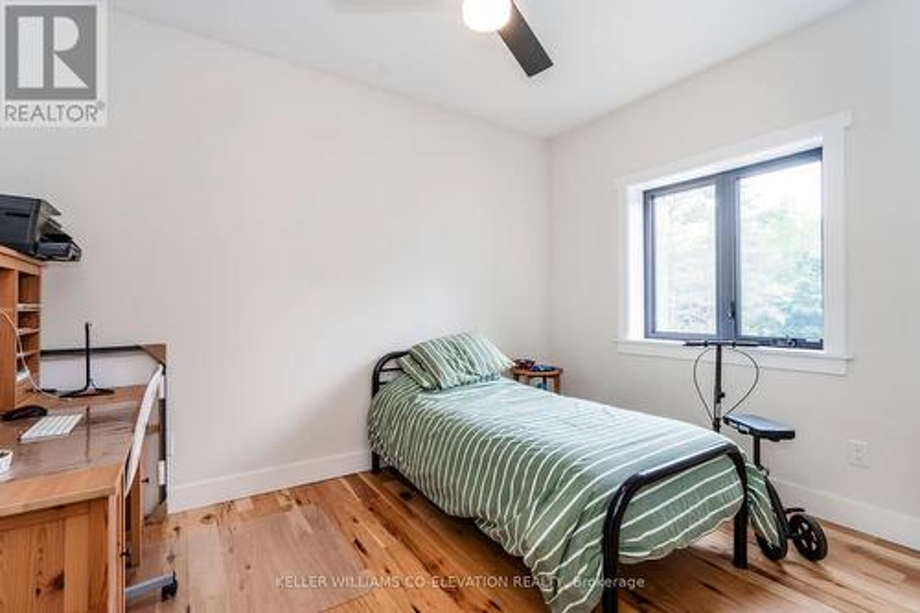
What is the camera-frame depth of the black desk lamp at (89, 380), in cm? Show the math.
Edge pixels: (89, 322), (62, 398)
Actual size parallel to the image plane ≈ 38.9 cm
Size in pixels = √((89 - 62)² + (398 - 322)²) = 81 px
Focal length ≈ 430 px
Distance = focal length × actual size / size in pixels = 430 × 38.9 / 81 = 206.5 cm
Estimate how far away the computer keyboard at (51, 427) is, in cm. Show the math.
Edge pixels: (23, 432), (80, 421)
Actual size parallel to the image plane ≈ 19.2 cm
Size in pixels = √((80 - 23)² + (432 - 421)²) = 58 px
Distance = focal length × actual size / size in pixels = 430 × 19.2 / 58 = 142.3 cm
